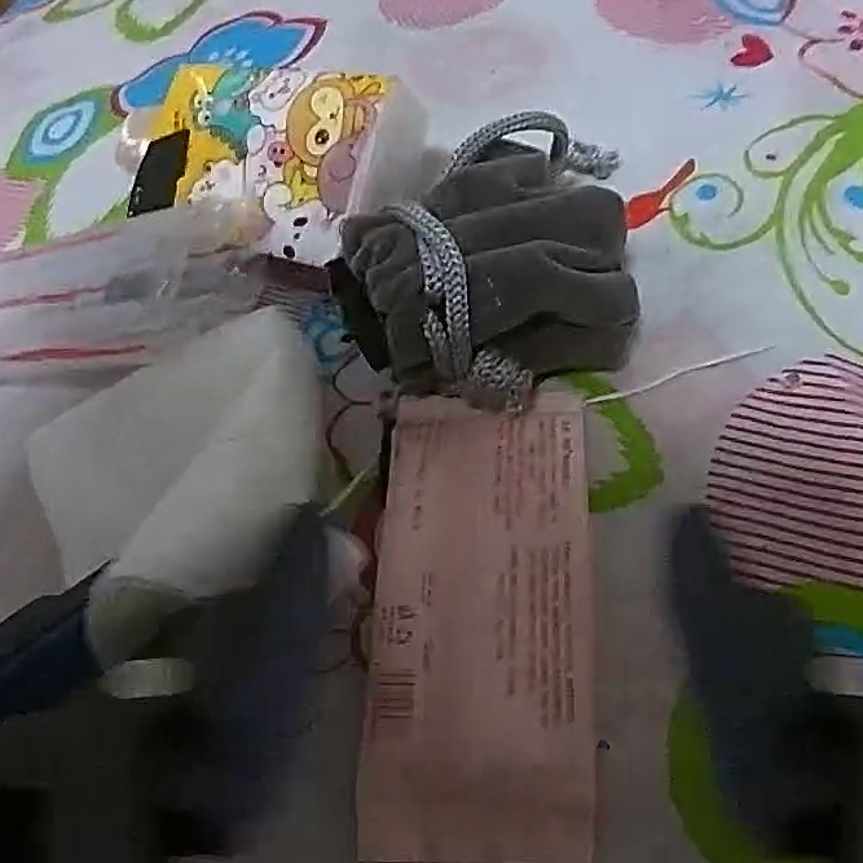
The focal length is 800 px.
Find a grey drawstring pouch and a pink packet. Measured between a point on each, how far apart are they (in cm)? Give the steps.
Grey drawstring pouch: pixel (492, 280), depth ≈ 15.0 cm
Pink packet: pixel (478, 747), depth ≈ 12.6 cm
Offset across the image ≈ 8.2 cm
Depth offset = 15.0 - 12.6 = 2.4 cm
Distance = √(offset across the image² + depth offset²) = √(8.2² + 2.4²) = 8.5 cm
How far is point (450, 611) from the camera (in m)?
0.143
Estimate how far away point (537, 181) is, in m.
0.171
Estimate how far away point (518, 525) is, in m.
0.151
